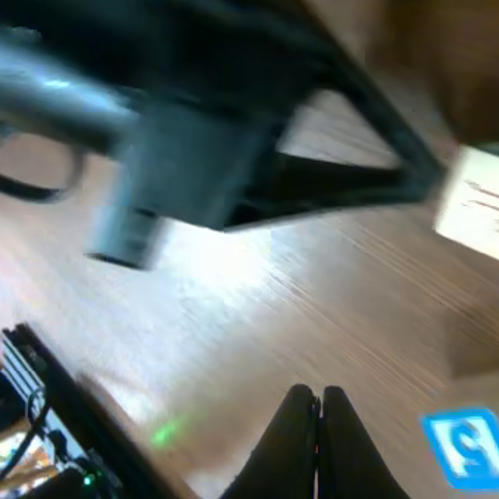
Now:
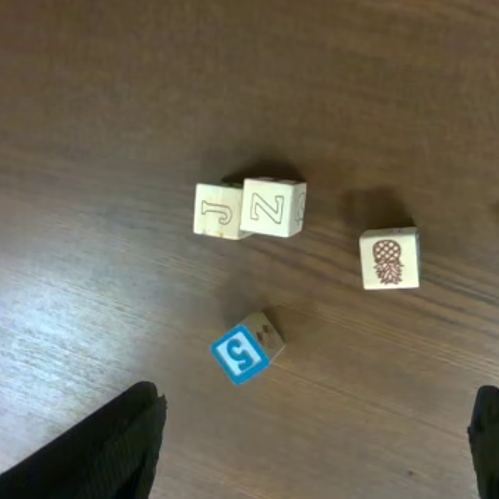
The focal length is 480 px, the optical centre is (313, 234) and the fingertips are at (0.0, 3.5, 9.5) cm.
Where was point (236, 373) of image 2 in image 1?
[456, 474]
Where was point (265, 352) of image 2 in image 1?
out of view
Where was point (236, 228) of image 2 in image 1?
out of view
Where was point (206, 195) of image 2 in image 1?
[482, 172]
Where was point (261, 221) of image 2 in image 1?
out of view
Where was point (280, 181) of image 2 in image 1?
out of view
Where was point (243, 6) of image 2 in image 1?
out of view
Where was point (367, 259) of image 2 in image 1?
out of view
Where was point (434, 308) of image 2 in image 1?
out of view
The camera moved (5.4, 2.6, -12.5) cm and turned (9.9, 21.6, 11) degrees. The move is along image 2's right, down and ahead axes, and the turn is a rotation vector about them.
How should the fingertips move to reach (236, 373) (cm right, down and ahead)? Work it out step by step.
Match in image 1: (456, 474)
Lens distortion: small
Corrected for the turn = (456, 474) rotated by (-9.9, -21.6, -11) degrees = (329, 553)
Parallax in y = 553 - 373 = 180 px
Pixels from centre = 553 - 234 = 319 px
Depth = (focal length * move down - pixels from centre * move ahead) / parallax = (480 * 2.6 - 319 * (-12.5)) / 180 = (1248 - (-3987.5)) / 180 = 5235.5 / 180 = 29.1 cm
Right of the camera = (x - centre x) * depth / focal length = (236 - 313) * 29.1 / 480 = -4.7 cm
Down from the camera = (y - centre y) * depth / focal length = (373 - 234) * 29.1 / 480 = 8.4 cm
Offset = (right, down, depth) - fingertips = (-4.7, 8.4, 29.1) - (0.0, 3.5, 9.5) = (-4.7, 4.9, 19.6) cm
If I closed now, would that point be between the fingertips? no
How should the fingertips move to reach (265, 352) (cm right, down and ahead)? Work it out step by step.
Match in image 1: out of view, so can't triangulate
Estimated depth ~ 28.7 cm
Right of the camera = (x - centre x) * depth / focal length = (265 - 313) * 28.7 / 480 = -2.9 cm
Down from the camera = (y - centre y) * depth / focal length = (352 - 234) * 28.7 / 480 = 7.1 cm
Offset = (right, down, depth) - fingertips = (-2.9, 7.1, 28.7) - (0.0, 3.5, 9.5) = (-2.9, 3.6, 19.2) cm
If I closed now, would that point be between the fingertips? no
